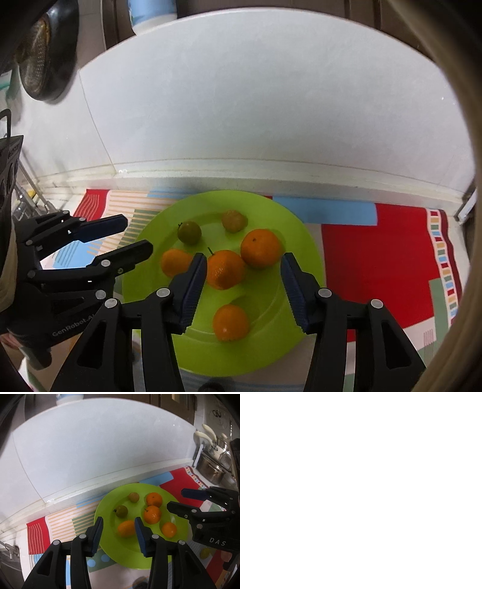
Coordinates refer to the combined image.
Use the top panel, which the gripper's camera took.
Measured across, the brownish fruit located at [233, 221] comes to 27 mm.
The z-distance from the camera to the mat located at [376, 256] is 184 mm.
In this photo, of the dark green fruit located at [189, 232] and the orange located at [174, 262], the more distant one is the dark green fruit.
